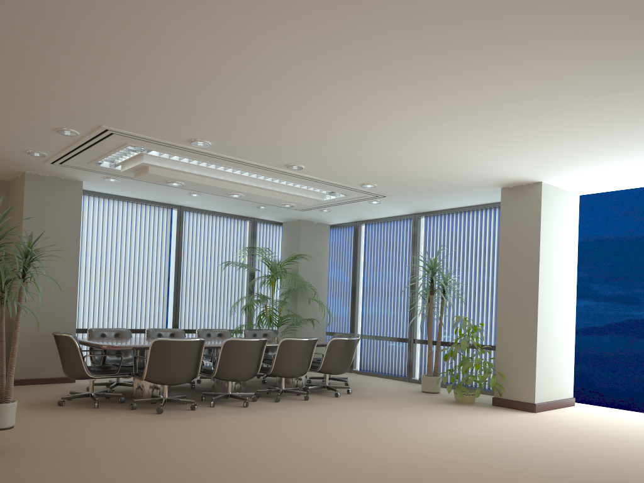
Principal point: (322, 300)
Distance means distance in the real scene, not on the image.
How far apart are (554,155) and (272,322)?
595 cm

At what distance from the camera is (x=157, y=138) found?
19.8 ft

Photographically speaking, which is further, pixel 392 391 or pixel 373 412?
pixel 392 391

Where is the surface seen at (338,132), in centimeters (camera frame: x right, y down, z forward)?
(16, -170, 562)

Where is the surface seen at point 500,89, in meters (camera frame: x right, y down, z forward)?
(1.42, -1.67, 4.40)

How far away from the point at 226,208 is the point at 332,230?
2613mm

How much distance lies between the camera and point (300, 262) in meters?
11.2

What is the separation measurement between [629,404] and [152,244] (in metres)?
28.5

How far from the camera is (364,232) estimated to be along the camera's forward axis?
1116 centimetres

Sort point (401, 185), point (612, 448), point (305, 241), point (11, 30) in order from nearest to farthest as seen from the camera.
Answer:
1. point (11, 30)
2. point (612, 448)
3. point (401, 185)
4. point (305, 241)

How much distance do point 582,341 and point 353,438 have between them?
29.0m

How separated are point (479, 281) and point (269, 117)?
5.16m

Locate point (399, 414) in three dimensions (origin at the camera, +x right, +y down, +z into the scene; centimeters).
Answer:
(95, 139, 679)

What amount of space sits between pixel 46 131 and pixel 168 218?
13.6ft

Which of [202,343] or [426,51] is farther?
[202,343]

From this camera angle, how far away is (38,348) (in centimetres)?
802

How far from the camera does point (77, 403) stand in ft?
21.9

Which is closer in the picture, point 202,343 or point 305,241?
point 202,343

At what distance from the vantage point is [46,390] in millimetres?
7500

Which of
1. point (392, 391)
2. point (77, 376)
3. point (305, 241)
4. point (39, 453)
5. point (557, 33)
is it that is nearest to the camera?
point (557, 33)

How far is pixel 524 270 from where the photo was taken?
7.45 m

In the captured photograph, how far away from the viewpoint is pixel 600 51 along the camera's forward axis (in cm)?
371

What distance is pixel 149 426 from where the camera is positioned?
559 centimetres
